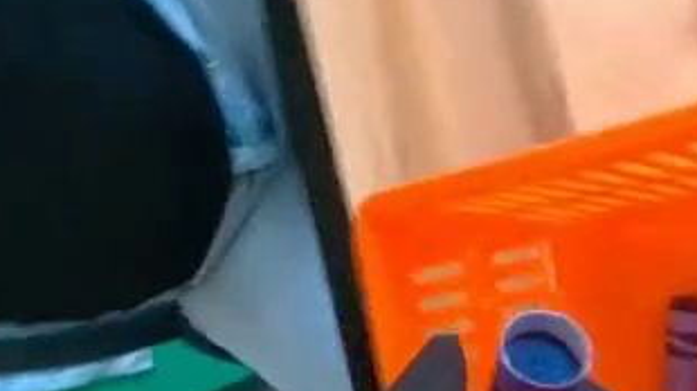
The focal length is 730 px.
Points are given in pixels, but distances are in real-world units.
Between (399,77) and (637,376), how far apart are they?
0.387ft

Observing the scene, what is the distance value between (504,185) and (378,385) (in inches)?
5.32

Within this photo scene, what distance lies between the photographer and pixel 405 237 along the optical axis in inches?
6.51

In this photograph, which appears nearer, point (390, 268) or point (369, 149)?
point (390, 268)

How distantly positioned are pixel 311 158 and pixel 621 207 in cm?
13.0

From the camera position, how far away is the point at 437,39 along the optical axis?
22.2 centimetres

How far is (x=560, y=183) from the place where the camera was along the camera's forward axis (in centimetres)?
13.6

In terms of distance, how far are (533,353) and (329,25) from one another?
0.204 m

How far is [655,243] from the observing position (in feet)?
0.556

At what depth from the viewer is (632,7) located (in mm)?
172

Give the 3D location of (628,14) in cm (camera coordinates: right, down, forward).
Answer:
(6.8, -4.4, 17.4)

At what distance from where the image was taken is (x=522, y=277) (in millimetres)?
183

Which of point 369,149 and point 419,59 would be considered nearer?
point 419,59

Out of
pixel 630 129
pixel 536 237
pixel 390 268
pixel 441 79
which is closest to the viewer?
pixel 630 129

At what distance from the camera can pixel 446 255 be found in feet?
0.560

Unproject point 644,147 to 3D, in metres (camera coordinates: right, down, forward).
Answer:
(0.049, -0.008, 0.115)

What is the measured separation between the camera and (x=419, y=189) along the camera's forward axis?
0.510ft

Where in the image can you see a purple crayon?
[540, 365]
